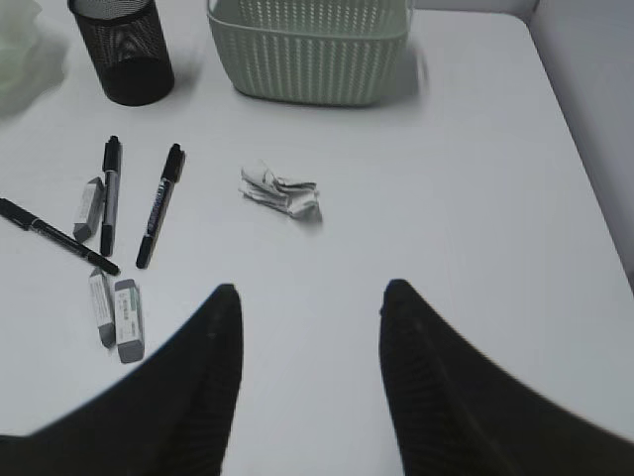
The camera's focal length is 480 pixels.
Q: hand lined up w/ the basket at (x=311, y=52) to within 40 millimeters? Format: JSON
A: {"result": true}
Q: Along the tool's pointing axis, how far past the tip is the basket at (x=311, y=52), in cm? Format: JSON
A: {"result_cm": 37.3}
